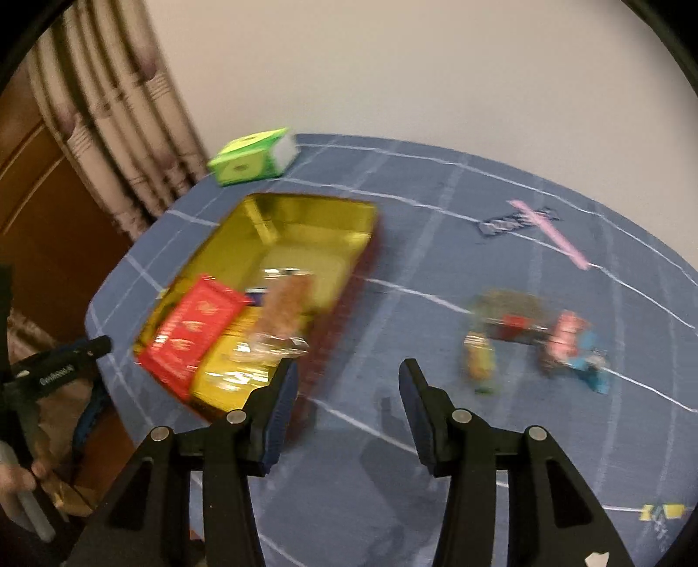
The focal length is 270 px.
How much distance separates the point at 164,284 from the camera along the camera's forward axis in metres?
0.313

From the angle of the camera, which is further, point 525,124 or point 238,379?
point 525,124

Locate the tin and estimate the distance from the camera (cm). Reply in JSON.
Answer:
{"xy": [305, 214], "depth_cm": 30.5}

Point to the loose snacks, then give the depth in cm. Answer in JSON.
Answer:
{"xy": [563, 342], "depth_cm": 15.7}

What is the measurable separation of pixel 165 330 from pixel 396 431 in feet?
0.674

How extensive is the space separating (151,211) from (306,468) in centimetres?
93.7

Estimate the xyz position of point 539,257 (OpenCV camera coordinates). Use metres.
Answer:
(0.211, -0.043, 0.240)

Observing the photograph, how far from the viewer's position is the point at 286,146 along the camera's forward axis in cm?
41.3

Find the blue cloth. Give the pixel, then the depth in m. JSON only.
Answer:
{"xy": [436, 196], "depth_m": 0.319}

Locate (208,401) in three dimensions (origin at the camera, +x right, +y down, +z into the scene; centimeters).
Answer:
(-10.9, 8.2, 17.8)

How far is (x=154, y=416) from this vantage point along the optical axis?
20.4 cm

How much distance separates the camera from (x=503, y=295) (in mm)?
197

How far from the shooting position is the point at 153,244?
0.387 meters

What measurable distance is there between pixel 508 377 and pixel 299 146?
1.724 feet

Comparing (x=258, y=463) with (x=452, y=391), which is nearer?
(x=258, y=463)

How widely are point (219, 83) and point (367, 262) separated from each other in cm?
70.1

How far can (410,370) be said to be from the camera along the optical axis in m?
0.102

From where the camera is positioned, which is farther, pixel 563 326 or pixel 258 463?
pixel 563 326

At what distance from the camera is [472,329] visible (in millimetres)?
213

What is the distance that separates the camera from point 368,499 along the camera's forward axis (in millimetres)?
150
